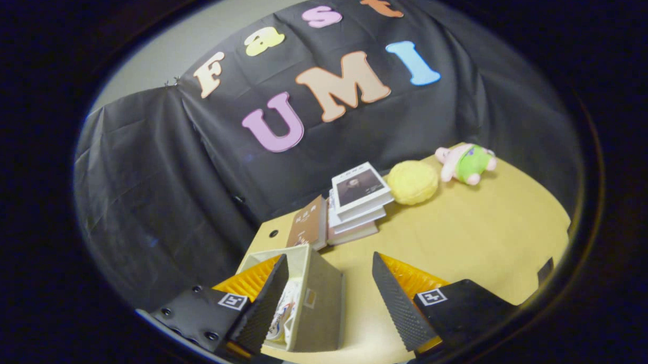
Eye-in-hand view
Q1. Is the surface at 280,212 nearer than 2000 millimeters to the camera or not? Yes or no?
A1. Yes.

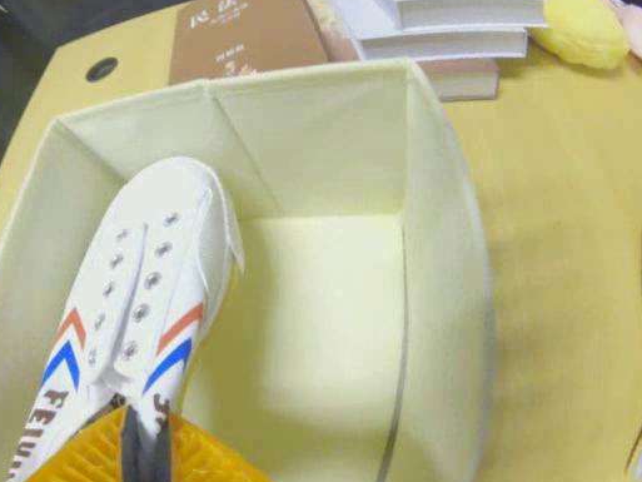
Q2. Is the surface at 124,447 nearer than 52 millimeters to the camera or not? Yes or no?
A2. No.

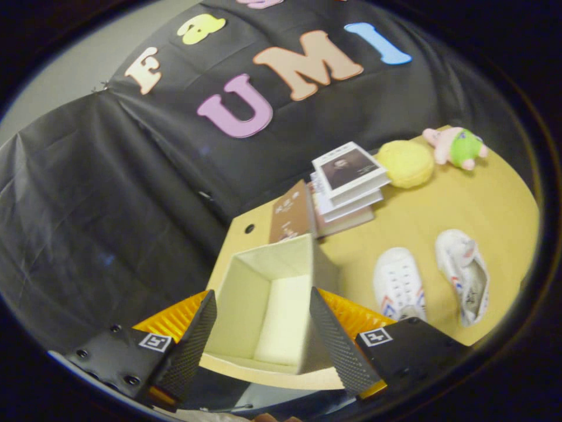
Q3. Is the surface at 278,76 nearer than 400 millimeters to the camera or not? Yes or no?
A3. No.

